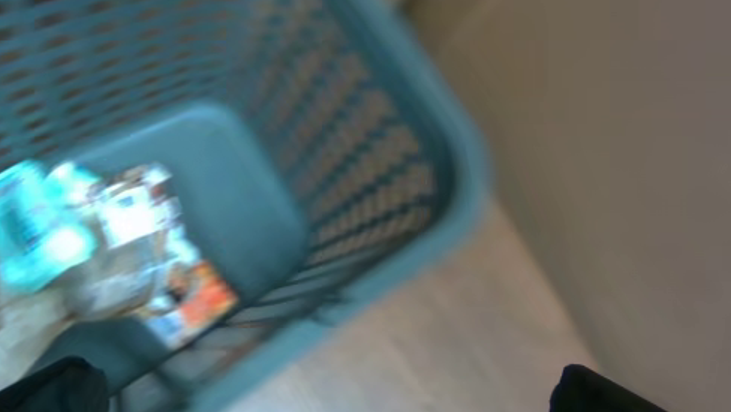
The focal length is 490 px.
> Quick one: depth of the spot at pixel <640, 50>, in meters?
0.527 m.
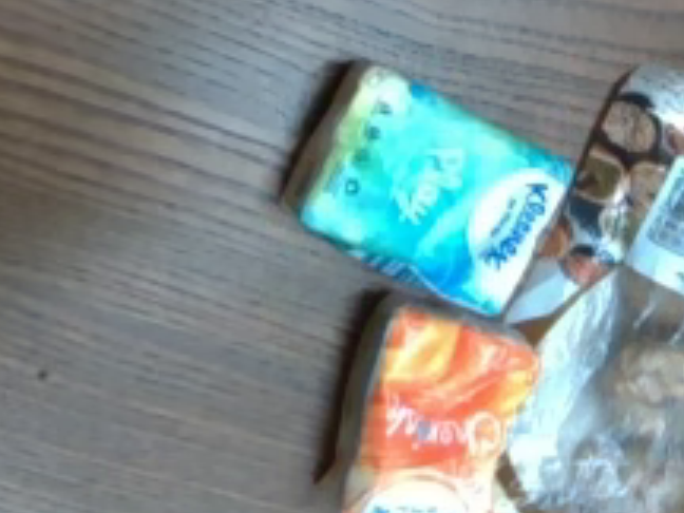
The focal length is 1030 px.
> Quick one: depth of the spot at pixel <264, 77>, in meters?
0.318 m.
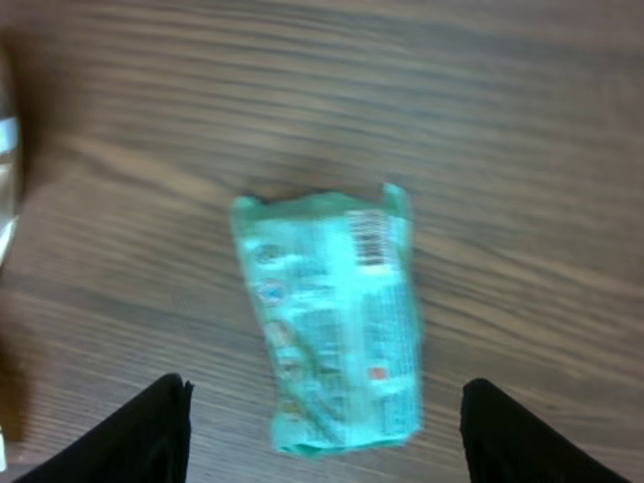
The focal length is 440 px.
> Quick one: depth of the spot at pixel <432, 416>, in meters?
0.225 m.
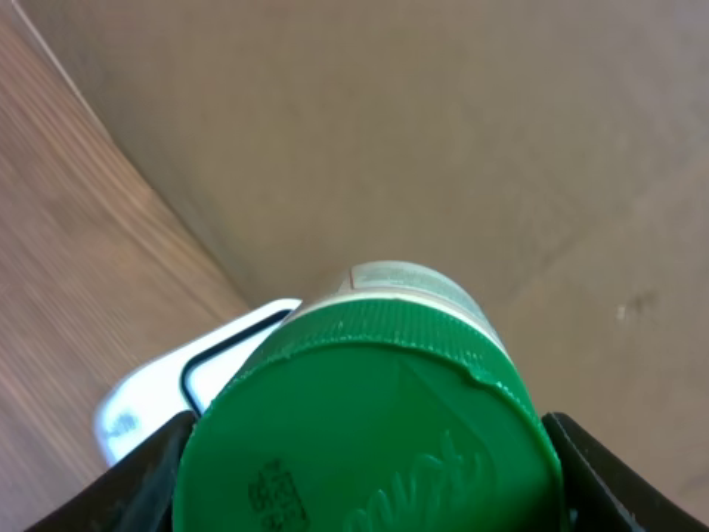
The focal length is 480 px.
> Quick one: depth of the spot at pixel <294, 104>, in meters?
0.320 m.
